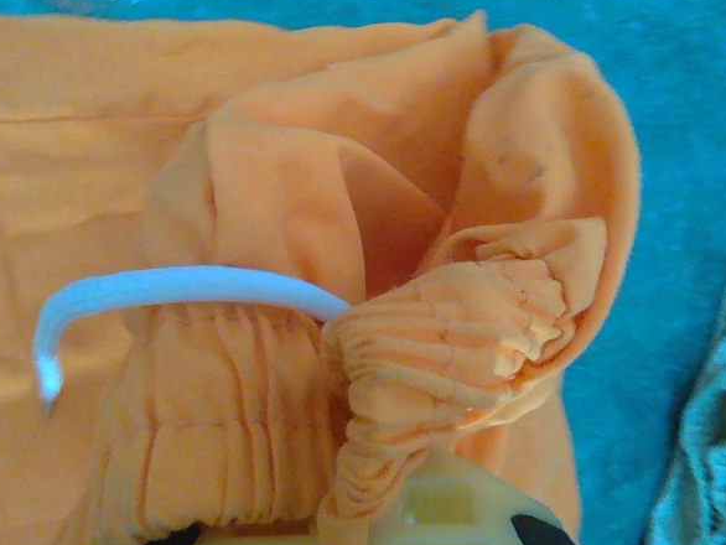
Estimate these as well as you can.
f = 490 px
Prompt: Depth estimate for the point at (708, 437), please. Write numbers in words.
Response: Thirty-three centimetres.

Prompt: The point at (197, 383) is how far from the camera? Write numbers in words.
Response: Seven centimetres.

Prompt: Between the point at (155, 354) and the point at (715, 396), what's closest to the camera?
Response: The point at (155, 354).

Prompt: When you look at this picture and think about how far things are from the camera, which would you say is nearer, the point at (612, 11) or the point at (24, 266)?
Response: The point at (24, 266).

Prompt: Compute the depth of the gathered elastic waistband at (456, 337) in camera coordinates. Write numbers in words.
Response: Seven centimetres.

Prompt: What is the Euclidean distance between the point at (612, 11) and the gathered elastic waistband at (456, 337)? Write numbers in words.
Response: Thirty-two centimetres.

